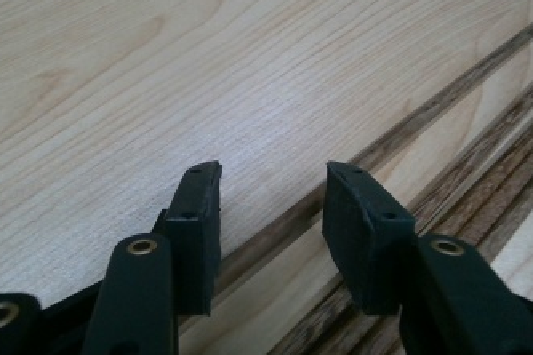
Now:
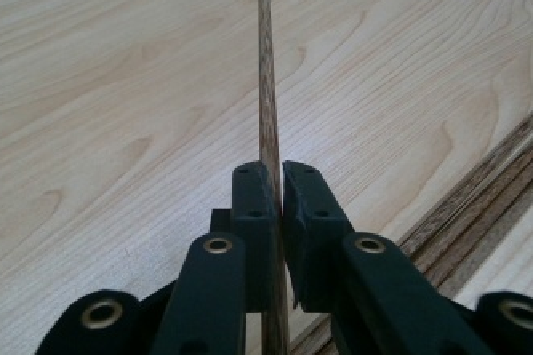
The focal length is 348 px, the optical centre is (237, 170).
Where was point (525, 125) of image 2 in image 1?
[518, 108]
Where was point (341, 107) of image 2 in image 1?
[265, 77]
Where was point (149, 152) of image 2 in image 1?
out of view
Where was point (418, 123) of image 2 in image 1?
[372, 102]
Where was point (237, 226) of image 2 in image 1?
on the gripper
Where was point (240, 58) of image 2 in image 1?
[129, 0]
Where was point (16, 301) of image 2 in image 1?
out of view
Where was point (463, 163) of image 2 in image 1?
[430, 163]
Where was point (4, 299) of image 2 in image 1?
out of view
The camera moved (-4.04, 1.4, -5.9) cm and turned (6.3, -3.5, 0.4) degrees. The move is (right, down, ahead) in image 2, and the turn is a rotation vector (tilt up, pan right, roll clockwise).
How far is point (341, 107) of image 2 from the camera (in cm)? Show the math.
In image 1: (265, 77)
Lens distortion: small
With the camera's turn undone = (265, 77) rotated by (-6.3, 3.5, -0.4) degrees = (285, 116)
Shift in x = 285 − 341 = -56 px
Pixels from centre = 285 − 237 = 48 px
Depth = (focal length × move right − pixels from centre × move ahead) ÷ shift = (348 × (-4.04) − 48 × (-5.9)) ÷ (-56) = (-1405.92 − (-283.2)) ÷ (-56) = -1122.72 ÷ (-56) = 20.0 cm
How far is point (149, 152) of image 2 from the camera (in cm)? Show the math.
In image 1: out of view, so can't triangulate
Estimated depth ≈ 17.8 cm
